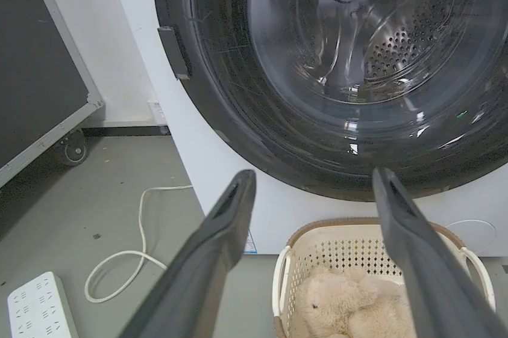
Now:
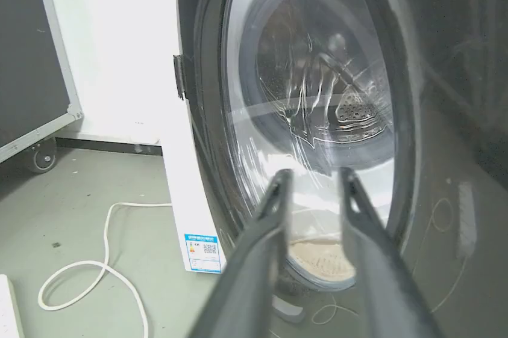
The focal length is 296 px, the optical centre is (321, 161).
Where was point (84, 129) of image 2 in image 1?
[108, 116]
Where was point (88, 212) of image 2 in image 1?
[122, 200]
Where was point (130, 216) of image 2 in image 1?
[162, 201]
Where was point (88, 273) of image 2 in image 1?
[129, 263]
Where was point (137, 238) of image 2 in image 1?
[172, 223]
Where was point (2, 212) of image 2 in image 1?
[44, 208]
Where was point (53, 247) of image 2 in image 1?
[94, 239]
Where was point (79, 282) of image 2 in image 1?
[122, 272]
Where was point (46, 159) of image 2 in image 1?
[77, 151]
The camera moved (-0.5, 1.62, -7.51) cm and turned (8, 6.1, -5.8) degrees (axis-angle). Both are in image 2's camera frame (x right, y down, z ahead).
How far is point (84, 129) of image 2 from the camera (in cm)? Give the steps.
Same point in image 1: (108, 116)
Lens distortion: too large to triangulate
Depth by eye ~ 112.3 cm
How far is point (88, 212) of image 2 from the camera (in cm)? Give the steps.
Same point in image 1: (122, 200)
Lens distortion: too large to triangulate
Depth by eye ~ 85.3 cm
